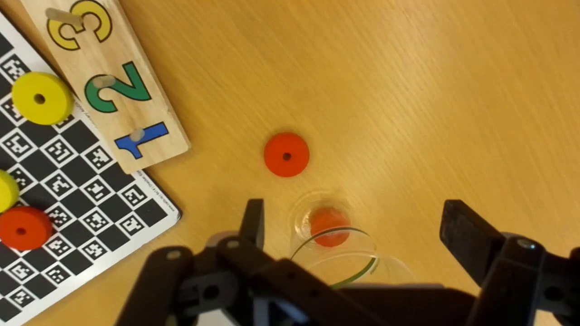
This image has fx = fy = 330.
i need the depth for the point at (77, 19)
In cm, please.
21.3 cm

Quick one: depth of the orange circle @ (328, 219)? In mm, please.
289 mm

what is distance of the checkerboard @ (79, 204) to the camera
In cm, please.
27.0 cm

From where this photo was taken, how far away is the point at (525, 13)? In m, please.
0.248 m

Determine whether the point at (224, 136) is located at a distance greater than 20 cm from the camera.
Yep

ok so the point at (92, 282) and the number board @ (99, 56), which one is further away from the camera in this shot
The point at (92, 282)

